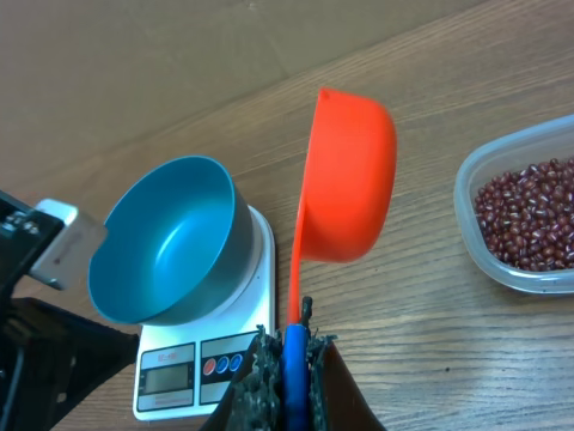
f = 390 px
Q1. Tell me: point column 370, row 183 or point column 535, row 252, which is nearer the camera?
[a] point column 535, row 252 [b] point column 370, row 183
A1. b

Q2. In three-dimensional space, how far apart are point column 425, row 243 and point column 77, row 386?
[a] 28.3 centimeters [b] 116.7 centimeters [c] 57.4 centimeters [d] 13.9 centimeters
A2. a

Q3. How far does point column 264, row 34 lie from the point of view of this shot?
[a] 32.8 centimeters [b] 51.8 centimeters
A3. b

